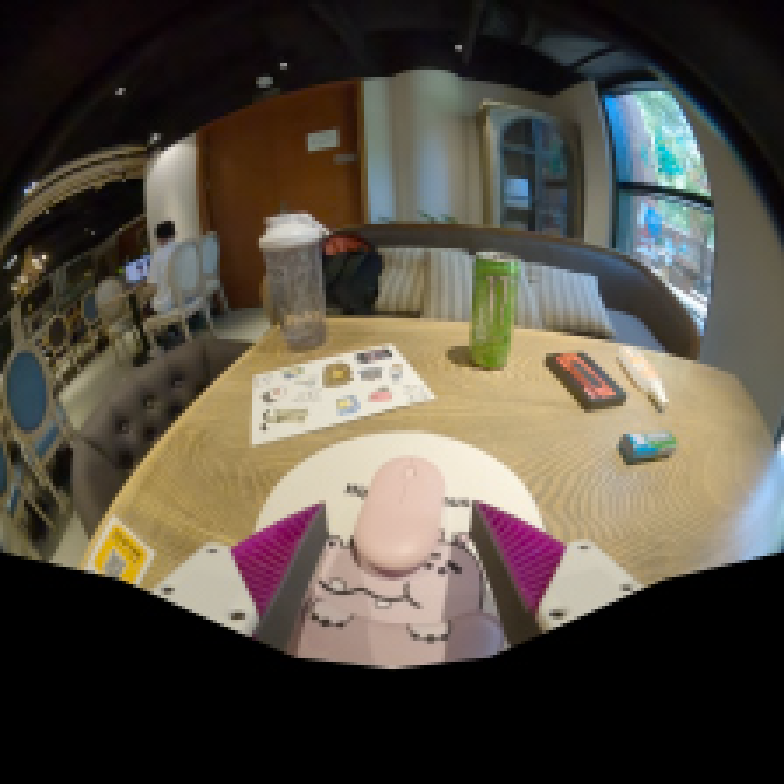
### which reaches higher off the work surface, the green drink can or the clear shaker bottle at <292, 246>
clear shaker bottle

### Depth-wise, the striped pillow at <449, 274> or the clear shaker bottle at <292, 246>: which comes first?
clear shaker bottle

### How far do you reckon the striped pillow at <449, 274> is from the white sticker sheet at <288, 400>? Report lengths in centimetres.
96

